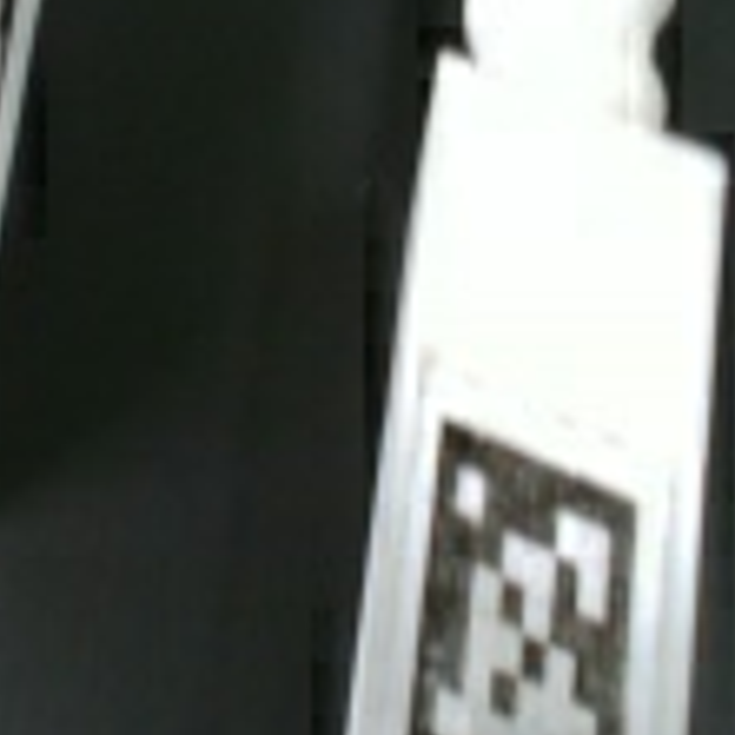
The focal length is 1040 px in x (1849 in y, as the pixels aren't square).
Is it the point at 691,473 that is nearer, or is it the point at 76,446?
the point at 691,473

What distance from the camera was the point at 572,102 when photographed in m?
0.114

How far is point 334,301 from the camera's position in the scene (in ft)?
0.454

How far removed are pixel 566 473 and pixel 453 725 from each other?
0.059 ft

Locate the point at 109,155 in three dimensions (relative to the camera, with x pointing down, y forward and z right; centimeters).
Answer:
(-1.6, 13.9, -3.5)

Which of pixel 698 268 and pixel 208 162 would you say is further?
pixel 208 162

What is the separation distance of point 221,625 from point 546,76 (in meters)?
0.055

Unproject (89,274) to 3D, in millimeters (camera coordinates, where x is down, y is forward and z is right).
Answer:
(-7, 136, -37)

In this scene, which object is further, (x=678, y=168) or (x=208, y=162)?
(x=208, y=162)

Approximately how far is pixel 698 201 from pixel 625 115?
0.010 m

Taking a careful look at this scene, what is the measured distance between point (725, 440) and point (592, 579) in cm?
4.3

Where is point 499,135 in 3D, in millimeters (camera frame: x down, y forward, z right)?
(-14, 111, 14)

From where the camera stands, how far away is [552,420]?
0.352ft

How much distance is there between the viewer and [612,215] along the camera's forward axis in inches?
4.35

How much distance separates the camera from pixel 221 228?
0.455 feet

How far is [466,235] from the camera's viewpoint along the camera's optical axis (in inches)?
4.30

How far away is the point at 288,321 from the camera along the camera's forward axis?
0.138 meters

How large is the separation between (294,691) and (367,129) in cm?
4.3

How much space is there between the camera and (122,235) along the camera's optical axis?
13.7 cm

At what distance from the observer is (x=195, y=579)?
13.2cm
